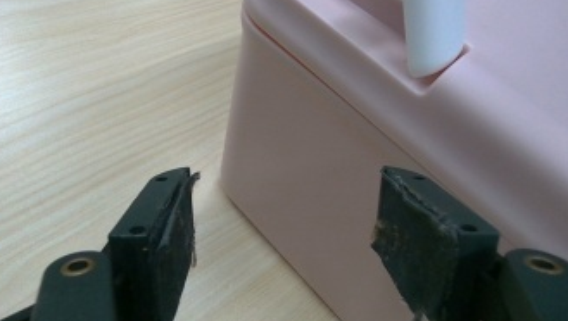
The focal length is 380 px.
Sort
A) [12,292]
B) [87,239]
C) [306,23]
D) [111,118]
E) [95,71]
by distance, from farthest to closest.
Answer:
[95,71], [111,118], [87,239], [12,292], [306,23]

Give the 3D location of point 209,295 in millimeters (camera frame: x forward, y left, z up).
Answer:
(201, 41, -74)

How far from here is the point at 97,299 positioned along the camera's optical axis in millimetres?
56

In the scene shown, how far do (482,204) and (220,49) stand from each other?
264mm

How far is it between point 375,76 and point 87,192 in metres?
0.18

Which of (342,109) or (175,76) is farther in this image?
(175,76)

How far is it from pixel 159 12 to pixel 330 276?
11.02 inches

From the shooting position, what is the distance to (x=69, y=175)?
0.22 metres

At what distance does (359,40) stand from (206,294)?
15.1 cm

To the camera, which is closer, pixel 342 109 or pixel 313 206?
pixel 342 109

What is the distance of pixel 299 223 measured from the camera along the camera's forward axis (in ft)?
0.64

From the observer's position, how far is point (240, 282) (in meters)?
0.21

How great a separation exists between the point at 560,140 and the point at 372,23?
6.9 centimetres

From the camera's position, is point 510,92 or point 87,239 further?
point 87,239

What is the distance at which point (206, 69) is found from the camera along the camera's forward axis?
308 millimetres

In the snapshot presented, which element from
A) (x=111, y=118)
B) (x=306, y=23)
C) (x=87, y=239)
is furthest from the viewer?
(x=111, y=118)

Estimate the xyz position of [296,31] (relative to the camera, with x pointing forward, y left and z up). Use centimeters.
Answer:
(14.0, -0.4, 4.7)

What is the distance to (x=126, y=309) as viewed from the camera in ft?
0.23

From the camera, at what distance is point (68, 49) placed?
0.933 feet

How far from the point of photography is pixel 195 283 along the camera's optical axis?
20.3 centimetres

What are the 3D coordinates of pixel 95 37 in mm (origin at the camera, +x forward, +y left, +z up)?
(301, 156, 102)

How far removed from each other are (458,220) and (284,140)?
0.346 feet

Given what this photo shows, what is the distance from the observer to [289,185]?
0.19 m
